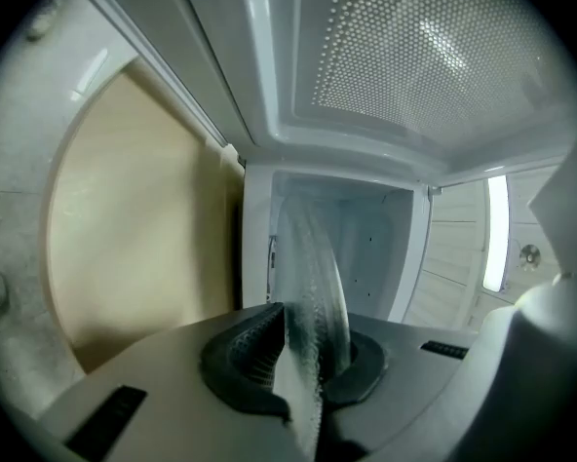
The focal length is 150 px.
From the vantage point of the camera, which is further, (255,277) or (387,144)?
(255,277)

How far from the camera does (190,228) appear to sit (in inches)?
3.77

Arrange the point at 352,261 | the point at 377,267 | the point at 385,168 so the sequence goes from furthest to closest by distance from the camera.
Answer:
the point at 352,261, the point at 377,267, the point at 385,168

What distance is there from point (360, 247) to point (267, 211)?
0.270 meters

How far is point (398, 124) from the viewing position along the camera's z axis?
0.070 m

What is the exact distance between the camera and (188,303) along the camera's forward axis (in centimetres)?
9.1

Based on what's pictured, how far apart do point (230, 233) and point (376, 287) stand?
0.884ft

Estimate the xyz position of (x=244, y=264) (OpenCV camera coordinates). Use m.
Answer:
(-0.050, 0.038, 0.160)

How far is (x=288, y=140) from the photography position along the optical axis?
9.9cm

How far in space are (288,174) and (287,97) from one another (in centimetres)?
9.2

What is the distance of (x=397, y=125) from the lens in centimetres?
7.1

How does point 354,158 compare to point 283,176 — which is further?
point 283,176

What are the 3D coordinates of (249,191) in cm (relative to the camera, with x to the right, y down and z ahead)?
(-4.2, -4.2, 15.1)

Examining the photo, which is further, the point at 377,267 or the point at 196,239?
the point at 377,267

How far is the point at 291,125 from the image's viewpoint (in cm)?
8.8

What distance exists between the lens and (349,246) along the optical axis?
380mm

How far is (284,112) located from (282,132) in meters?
0.017

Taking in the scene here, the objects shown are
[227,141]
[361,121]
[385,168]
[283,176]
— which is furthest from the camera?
[283,176]

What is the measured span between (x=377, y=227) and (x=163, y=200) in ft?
1.002

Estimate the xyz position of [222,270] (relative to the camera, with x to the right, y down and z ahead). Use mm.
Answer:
(-74, 45, 156)

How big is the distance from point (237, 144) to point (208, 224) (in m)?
0.072

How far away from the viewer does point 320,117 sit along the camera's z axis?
0.260ft

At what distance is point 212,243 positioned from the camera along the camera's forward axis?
5.19 inches
